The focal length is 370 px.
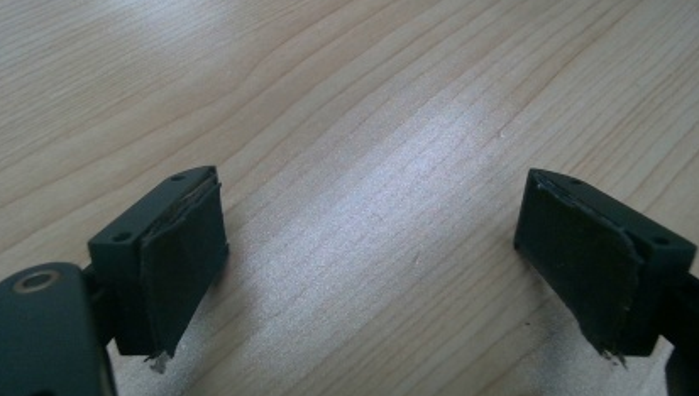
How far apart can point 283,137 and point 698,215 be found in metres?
0.128

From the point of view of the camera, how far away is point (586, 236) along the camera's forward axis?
73mm

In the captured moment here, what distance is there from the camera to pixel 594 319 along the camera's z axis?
73 mm

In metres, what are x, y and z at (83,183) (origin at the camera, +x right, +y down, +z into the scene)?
(-0.079, -0.004, 0.108)

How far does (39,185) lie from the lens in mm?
108

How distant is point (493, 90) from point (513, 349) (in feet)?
0.274

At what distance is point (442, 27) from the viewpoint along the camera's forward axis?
138 millimetres

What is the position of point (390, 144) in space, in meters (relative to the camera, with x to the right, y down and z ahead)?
(0.013, -0.017, 0.117)

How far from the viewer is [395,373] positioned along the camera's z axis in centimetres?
9.1

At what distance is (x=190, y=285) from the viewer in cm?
7.7

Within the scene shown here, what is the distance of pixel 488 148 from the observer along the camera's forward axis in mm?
118

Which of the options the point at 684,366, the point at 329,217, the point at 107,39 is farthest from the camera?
the point at 107,39

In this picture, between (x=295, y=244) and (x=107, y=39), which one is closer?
(x=295, y=244)

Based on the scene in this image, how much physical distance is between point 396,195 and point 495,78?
0.059 m

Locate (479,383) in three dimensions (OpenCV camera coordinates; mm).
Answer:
(32, 46, 90)

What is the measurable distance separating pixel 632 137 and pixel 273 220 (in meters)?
0.120

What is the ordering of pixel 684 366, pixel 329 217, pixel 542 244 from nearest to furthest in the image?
pixel 684 366 < pixel 542 244 < pixel 329 217

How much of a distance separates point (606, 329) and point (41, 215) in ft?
0.470

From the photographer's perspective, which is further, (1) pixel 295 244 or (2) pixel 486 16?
(2) pixel 486 16

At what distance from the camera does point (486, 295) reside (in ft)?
0.326

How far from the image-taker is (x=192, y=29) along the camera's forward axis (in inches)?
5.28

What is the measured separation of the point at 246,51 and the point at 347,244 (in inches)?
3.13
